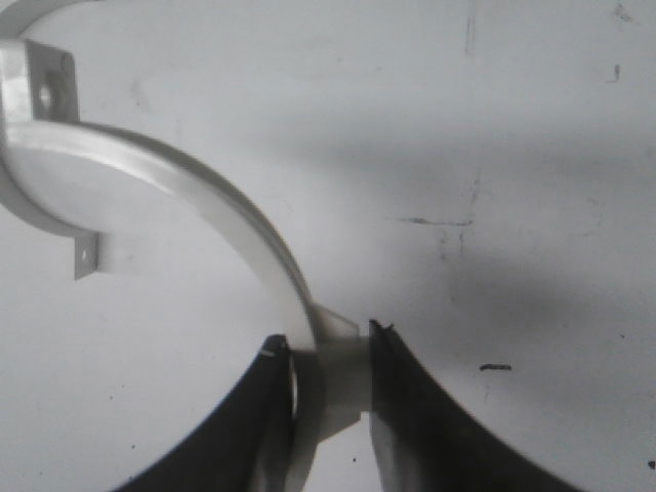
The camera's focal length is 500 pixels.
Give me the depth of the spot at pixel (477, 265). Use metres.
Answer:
0.250 metres.
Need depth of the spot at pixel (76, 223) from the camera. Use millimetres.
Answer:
259 millimetres.
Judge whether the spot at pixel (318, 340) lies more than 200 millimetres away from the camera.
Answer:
No.
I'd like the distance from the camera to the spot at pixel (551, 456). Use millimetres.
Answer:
260 millimetres.
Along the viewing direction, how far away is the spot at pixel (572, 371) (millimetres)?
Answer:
254 millimetres.
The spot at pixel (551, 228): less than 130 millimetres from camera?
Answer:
No.
